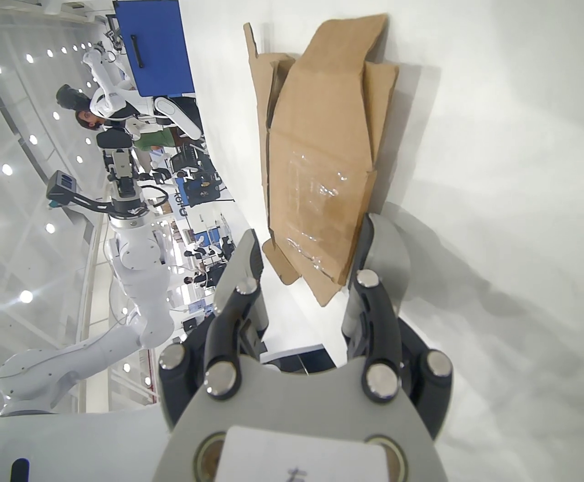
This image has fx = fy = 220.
**When you look at this photo, can you tell me which of the two, pixel (336, 433) or the carton near (319, 154), is positioned farther away from the camera that took it?**
the carton near (319, 154)

**Where along the depth axis is pixel (378, 275), counting from the camera, in cm?**
8.7 cm

**Checking: how far is pixel (413, 111) from my camera right now, in cm?**
8.6 cm

**Say how much deeper pixel (329, 350) sits than pixel (452, 46). I need it in cm.**
16.2 cm

**For my depth test, please say which of pixel (331, 249) and pixel (368, 91) is the farther object.**
pixel (331, 249)

